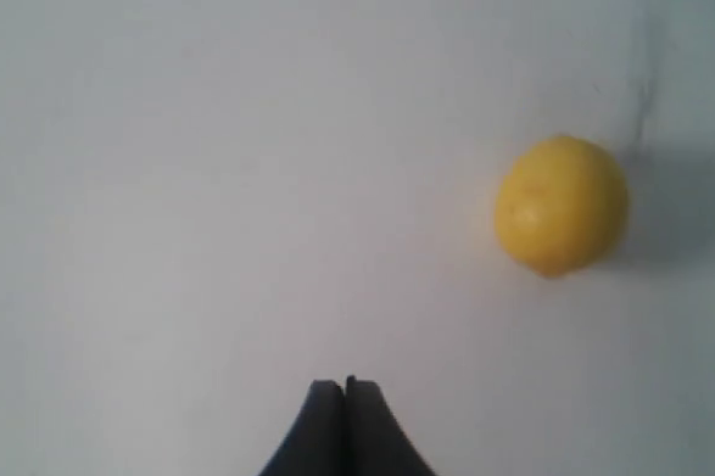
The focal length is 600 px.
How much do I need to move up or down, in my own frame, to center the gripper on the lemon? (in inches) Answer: Roughly 0.4 inches up.
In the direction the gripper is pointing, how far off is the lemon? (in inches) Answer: 5.3 inches from the fingertips.
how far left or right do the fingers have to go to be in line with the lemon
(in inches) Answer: For the lemon: 3.5 inches right.
